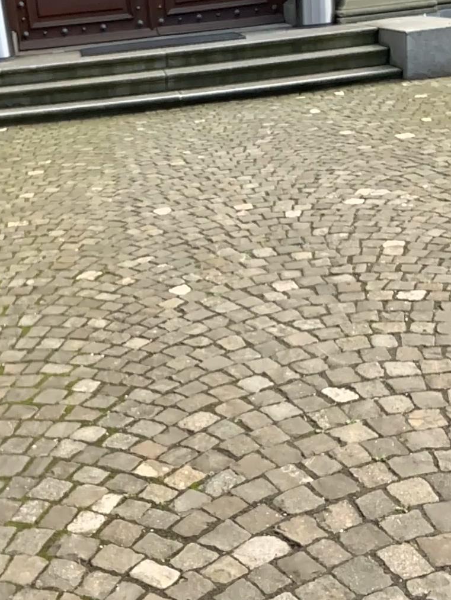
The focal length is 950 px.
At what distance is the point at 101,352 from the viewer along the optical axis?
314cm

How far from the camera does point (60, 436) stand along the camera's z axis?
2620 mm

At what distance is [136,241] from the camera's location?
427cm

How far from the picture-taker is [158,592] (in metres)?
1.94

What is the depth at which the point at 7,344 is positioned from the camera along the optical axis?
3278 mm

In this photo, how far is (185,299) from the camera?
354 centimetres

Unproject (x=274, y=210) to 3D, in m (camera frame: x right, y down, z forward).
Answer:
(0.23, -0.43, 4.58)

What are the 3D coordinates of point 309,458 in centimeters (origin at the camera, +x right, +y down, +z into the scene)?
(21, 40, 241)

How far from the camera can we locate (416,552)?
202cm

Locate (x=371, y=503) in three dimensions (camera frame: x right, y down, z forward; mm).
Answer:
(338, 471, 2200)

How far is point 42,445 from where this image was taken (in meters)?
2.58

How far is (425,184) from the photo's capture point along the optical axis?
4818 millimetres
